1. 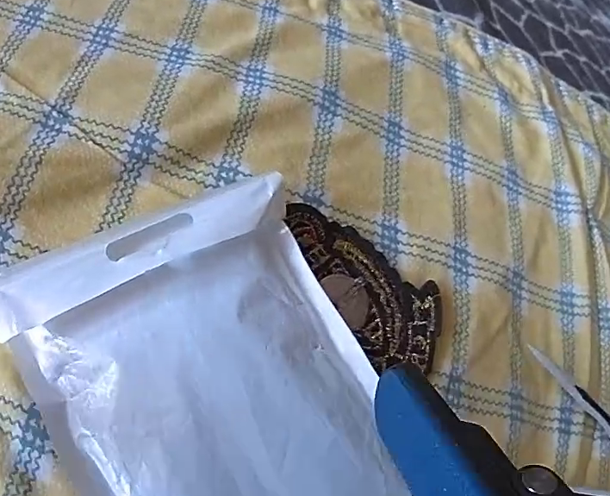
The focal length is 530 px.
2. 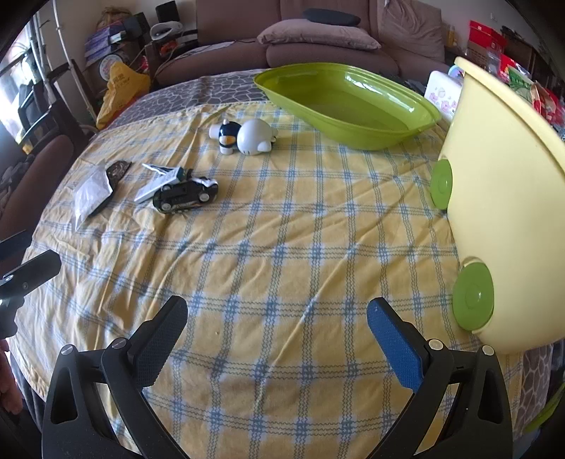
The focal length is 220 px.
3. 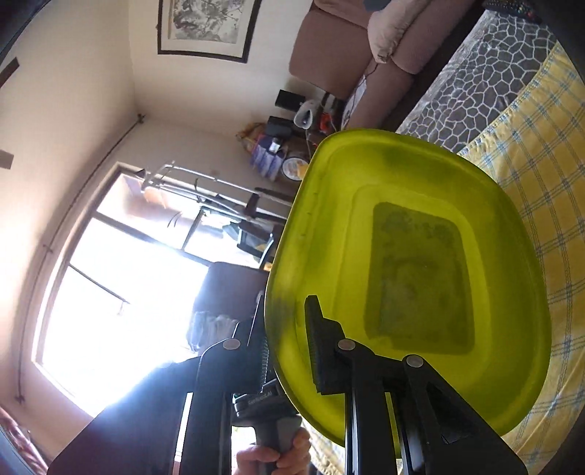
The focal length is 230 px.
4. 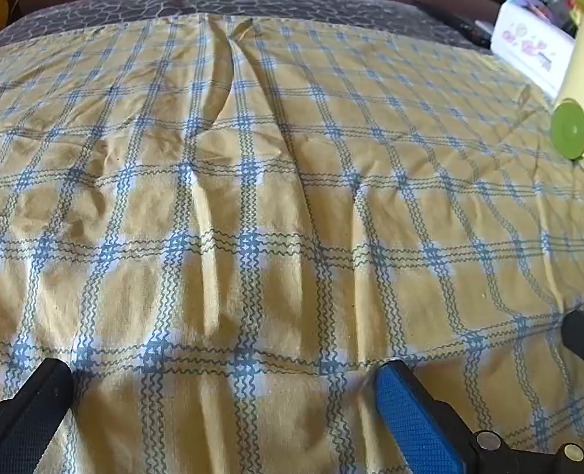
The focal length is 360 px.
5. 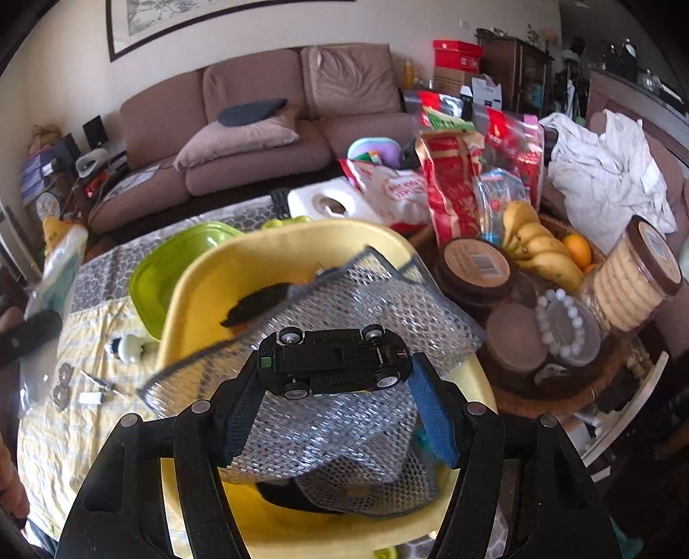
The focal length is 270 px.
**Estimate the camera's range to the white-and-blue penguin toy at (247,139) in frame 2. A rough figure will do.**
216 millimeters

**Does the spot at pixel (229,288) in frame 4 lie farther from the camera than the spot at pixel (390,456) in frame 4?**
yes

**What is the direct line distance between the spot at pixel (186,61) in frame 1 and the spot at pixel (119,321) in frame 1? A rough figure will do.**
103 millimeters

